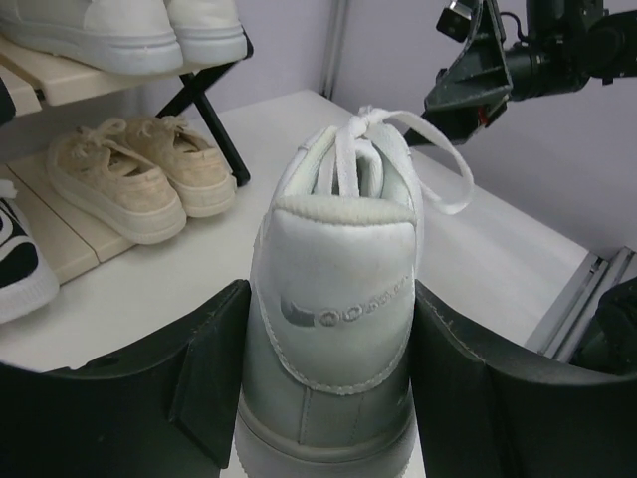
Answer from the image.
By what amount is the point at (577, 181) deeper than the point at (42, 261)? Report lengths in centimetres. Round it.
Approx. 30 centimetres.
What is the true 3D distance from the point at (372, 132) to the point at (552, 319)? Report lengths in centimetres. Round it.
Approx. 54 centimetres.
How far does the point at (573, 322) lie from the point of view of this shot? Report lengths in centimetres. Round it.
Approx. 56 centimetres.
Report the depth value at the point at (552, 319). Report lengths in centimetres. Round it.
Approx. 55 centimetres.
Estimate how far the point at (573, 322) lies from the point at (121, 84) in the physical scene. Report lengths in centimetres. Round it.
Approx. 65 centimetres.
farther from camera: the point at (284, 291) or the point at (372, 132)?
The point at (372, 132).
